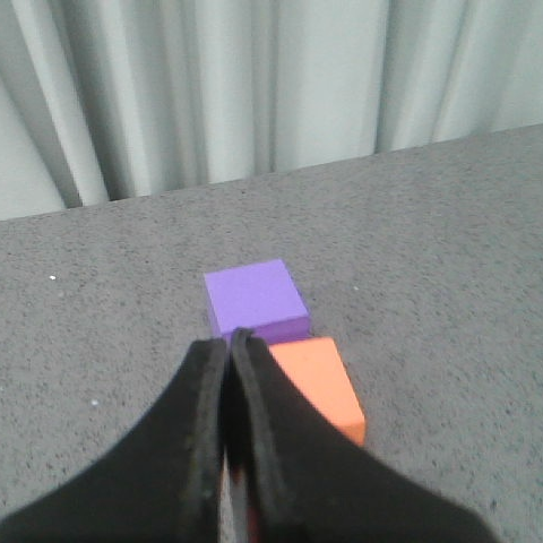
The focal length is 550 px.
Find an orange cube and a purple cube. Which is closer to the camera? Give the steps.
Orange cube: at (310, 362), depth ≈ 33.7 cm
Purple cube: at (255, 296), depth ≈ 38.5 cm
Comparison: 33.7 < 38.5
Answer: orange cube
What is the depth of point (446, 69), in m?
0.591
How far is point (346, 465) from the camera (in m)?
0.071
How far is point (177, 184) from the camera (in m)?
0.644
